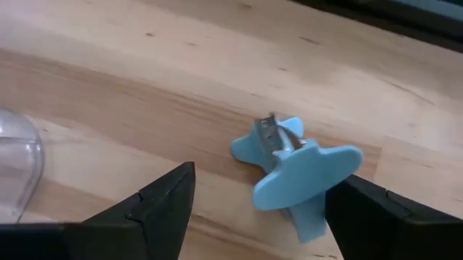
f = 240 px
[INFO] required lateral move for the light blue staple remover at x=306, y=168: Right
